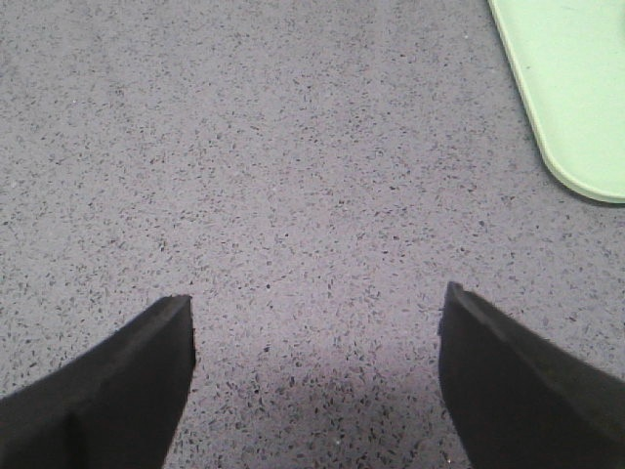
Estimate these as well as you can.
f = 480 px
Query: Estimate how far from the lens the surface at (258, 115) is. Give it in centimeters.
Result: approx. 31.9 centimeters
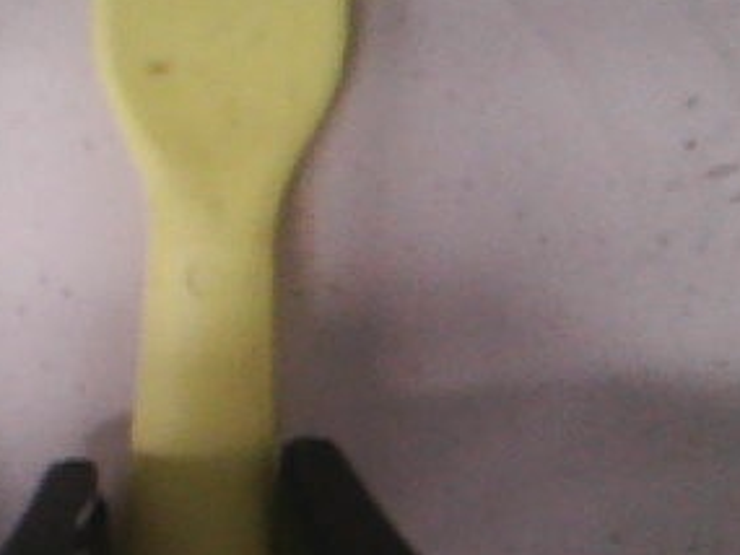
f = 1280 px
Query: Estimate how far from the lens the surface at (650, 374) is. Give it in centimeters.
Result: approx. 13.9 centimeters
